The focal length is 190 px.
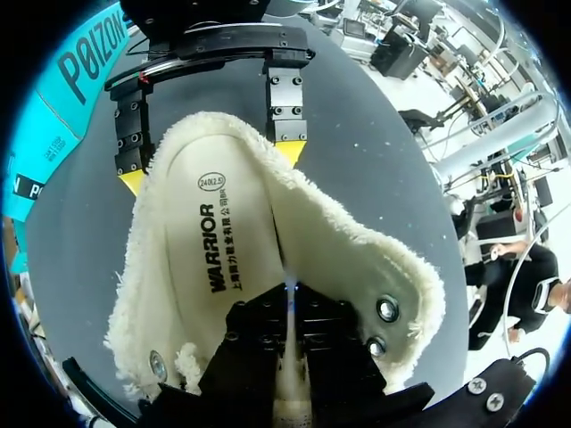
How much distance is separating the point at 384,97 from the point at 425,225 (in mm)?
173

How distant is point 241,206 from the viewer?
0.104 metres

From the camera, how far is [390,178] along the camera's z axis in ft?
0.529

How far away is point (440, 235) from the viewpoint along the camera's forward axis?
165 mm

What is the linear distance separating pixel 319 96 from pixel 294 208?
5.94 inches

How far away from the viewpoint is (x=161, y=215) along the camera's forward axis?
0.088 metres

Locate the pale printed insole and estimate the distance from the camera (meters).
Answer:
[223, 240], 0.101 meters

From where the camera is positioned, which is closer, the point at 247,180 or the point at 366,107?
the point at 247,180

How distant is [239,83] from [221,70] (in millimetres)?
37

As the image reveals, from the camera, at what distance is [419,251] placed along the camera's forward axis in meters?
0.154

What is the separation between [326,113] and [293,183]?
12.6 cm

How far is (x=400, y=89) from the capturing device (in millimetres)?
1347

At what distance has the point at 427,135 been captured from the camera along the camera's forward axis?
32.01 inches

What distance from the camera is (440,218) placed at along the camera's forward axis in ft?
0.554

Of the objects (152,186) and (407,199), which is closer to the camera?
(152,186)

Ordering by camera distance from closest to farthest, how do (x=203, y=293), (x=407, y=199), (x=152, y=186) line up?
(x=152, y=186) < (x=203, y=293) < (x=407, y=199)

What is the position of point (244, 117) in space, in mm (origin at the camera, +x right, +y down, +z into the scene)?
(-41, -90, 145)

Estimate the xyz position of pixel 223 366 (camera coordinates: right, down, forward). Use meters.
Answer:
(-0.024, 0.054, 0.050)
